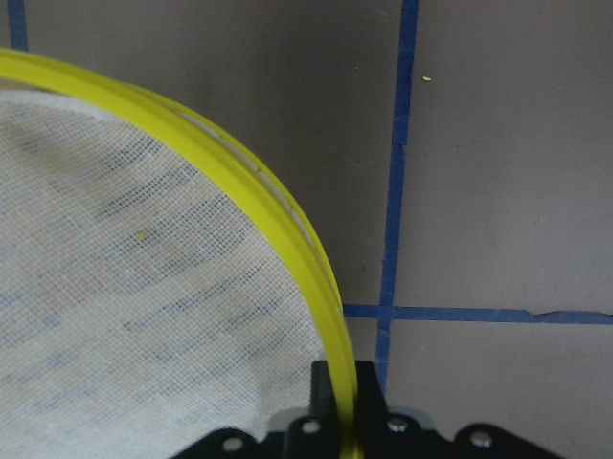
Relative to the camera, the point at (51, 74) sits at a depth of 10.9 cm.
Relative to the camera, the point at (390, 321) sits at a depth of 32.1 cm.
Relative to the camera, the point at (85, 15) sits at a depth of 26.7 cm.
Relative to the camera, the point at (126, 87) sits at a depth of 11.3 cm.
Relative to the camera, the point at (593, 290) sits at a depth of 31.8 cm.
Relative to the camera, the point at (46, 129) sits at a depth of 13.6 cm.
